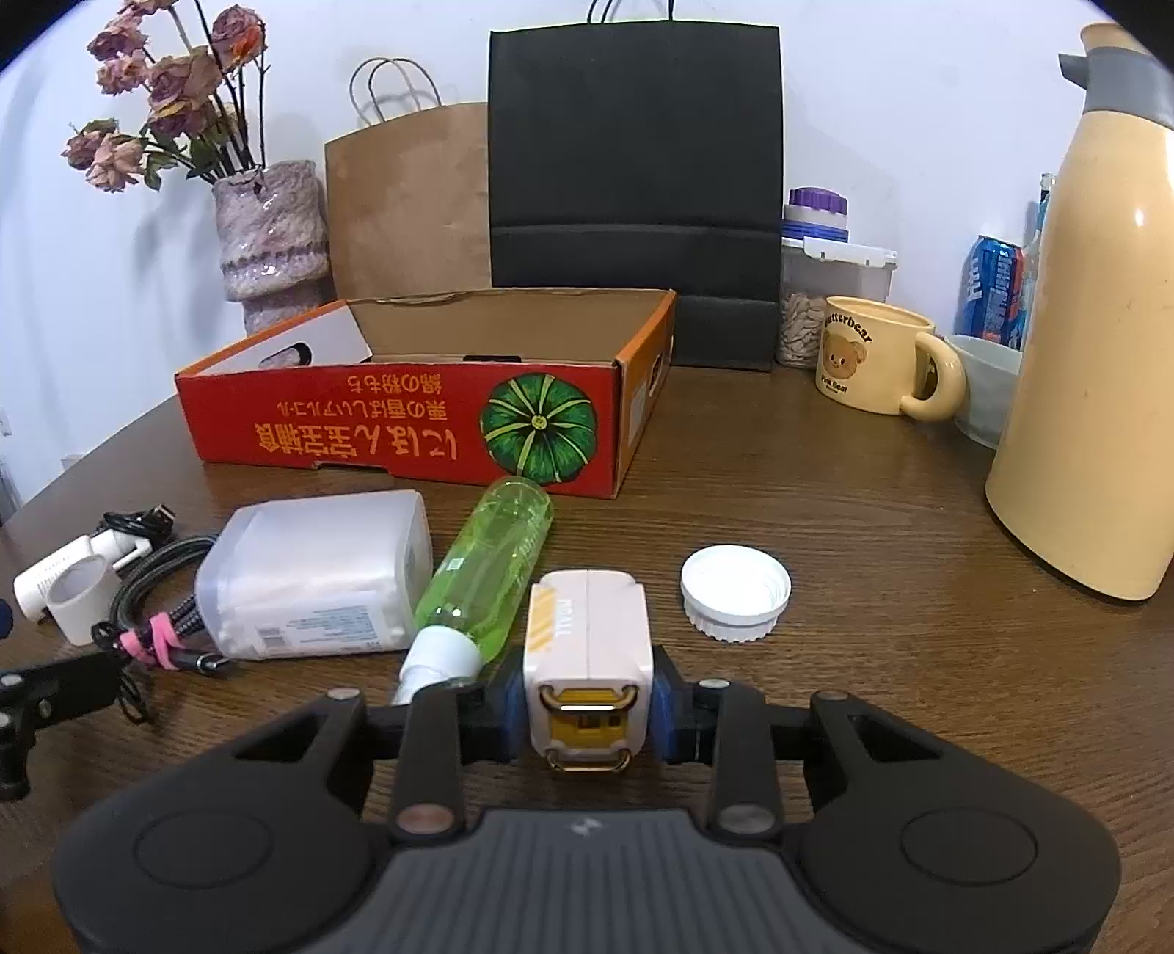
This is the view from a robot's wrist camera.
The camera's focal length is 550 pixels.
[request] Using a camera frame where z increases straight out from the lens, is the z value of the white charger block near (588, 632) larger than that of the bear mug?
[reply] no
[request] If the white charger block near (588, 632) and the bear mug were swept leftward together in the camera's view, which of the white charger block near (588, 632) or the bear mug would be at the back, liable to be bumped from behind?
[reply] the bear mug
[request] Would the bear mug have a bigger row number than the white charger block near (588, 632) in an image array where row 0 is the top?
[reply] no
[request] Sorting items by how far they are from the camera, farthest first, does the white charger block near (588, 632) come after the bear mug?
[reply] yes
[request] Rejecting the object shown higher in the frame, which of the white charger block near (588, 632) or the bear mug would be chosen?
[reply] the white charger block
[request] Which way does the bear mug slide in the picture if it's pulled toward the white charger block near (588, 632), left or right?
[reply] left
